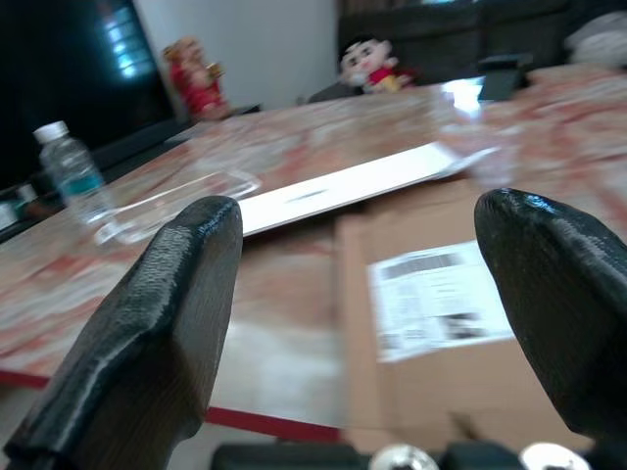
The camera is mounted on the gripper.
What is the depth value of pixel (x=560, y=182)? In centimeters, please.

Approx. 36.1 cm

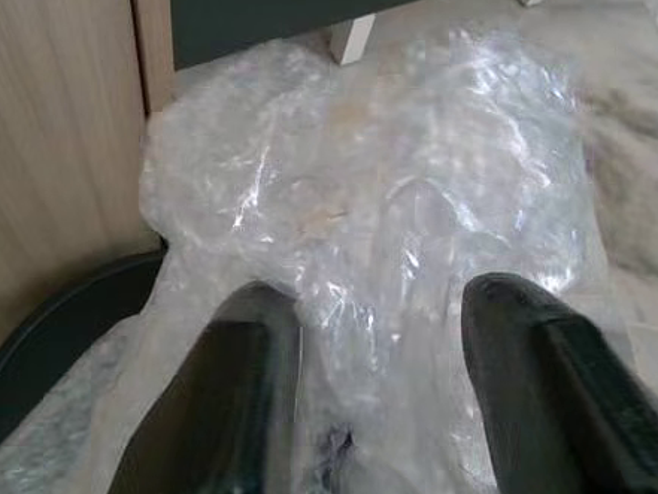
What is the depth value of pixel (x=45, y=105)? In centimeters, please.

Approx. 28.6 cm

